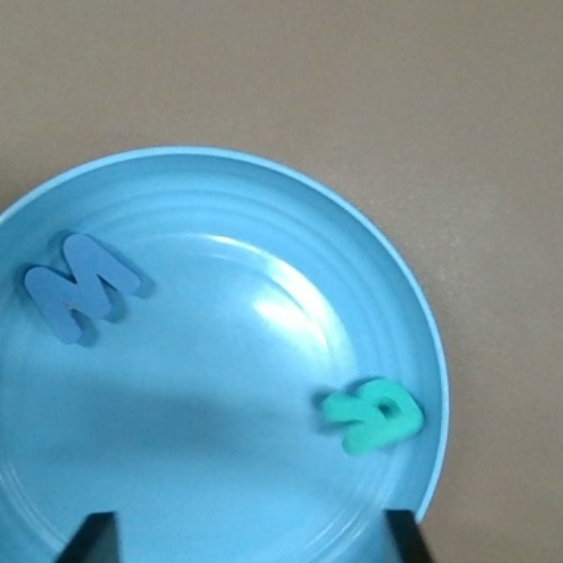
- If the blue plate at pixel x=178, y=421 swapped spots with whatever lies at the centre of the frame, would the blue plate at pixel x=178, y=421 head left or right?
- Right.
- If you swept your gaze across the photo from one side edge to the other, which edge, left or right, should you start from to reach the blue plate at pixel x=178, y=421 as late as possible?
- Right.
